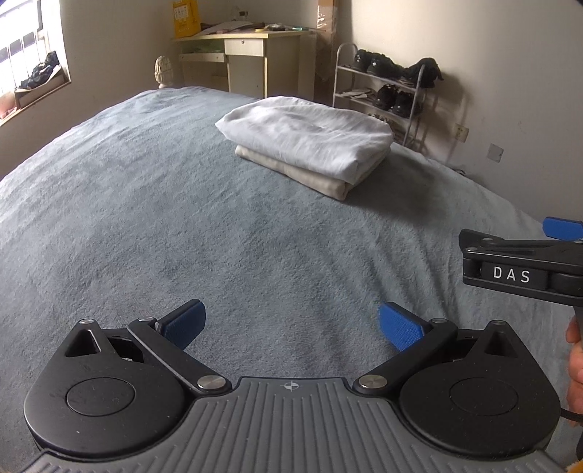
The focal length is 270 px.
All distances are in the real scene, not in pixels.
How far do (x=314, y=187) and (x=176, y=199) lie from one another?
21.9cm

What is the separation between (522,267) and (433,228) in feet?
1.038

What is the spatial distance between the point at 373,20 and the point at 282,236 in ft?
4.550

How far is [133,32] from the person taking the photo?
104.2cm

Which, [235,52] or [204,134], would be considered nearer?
[204,134]

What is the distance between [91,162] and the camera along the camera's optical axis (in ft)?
1.681

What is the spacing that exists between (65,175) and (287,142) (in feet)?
1.796

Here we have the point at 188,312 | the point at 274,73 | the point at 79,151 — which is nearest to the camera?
the point at 188,312

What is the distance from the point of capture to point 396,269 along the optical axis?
327 mm

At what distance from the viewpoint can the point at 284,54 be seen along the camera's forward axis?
3.835ft

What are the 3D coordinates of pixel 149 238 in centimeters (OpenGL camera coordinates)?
(-20.3, 0.5, -35.6)

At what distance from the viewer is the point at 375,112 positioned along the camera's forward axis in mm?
1292

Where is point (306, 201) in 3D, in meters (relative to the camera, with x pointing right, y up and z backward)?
(0.021, 0.061, -0.411)

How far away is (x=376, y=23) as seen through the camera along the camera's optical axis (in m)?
1.032

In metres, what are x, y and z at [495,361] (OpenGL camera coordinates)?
(0.057, -0.033, -0.056)

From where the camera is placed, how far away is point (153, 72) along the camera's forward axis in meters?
1.296

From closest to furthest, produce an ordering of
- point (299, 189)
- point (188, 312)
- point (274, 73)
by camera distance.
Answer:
point (188, 312), point (299, 189), point (274, 73)

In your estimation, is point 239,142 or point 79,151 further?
point 79,151

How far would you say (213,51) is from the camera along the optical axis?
3.976ft

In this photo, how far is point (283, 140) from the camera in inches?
16.00

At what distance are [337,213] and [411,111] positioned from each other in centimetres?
99.1

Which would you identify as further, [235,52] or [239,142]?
[235,52]

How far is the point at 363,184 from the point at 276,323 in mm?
283
